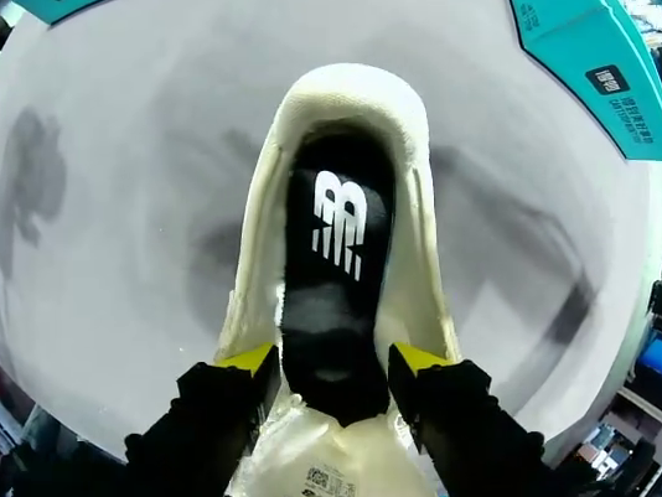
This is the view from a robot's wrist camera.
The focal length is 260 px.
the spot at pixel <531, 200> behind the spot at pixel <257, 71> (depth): 4.3cm
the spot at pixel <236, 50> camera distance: 15.2cm
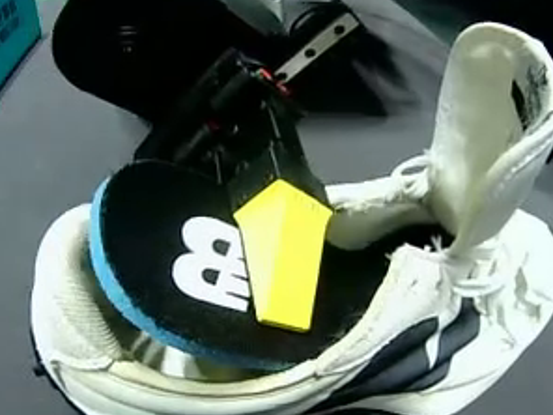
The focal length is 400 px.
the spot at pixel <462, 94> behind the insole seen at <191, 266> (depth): 3.3cm
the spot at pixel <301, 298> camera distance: 11.5cm
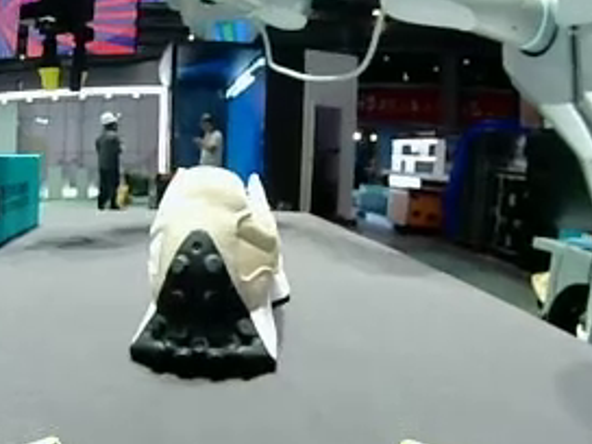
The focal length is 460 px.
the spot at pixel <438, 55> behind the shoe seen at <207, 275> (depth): 594.1cm
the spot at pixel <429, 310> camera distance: 42.2cm
